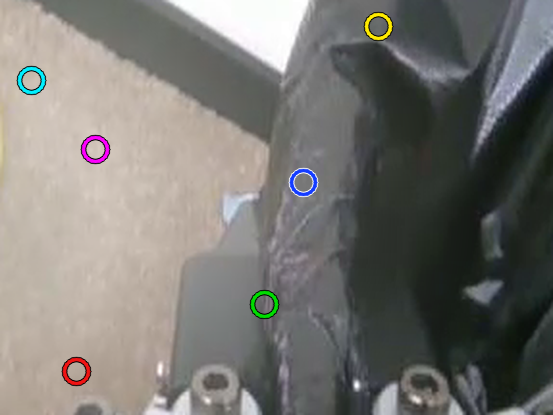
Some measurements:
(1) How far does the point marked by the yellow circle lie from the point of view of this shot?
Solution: Depth: 128 mm.
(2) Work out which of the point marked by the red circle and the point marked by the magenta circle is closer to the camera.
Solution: The point marked by the red circle is in front.
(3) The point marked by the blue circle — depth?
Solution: 113 mm from the camera.
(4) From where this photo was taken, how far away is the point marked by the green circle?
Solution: Approximately 107 mm.
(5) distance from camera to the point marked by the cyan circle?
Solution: 408 mm from the camera.
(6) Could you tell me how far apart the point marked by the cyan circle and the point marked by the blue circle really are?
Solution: That's roughly 346 mm.
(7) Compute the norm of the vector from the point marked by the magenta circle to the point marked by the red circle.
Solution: The distance is about 117 mm.
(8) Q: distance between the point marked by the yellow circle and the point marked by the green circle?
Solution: Roughly 50 mm.
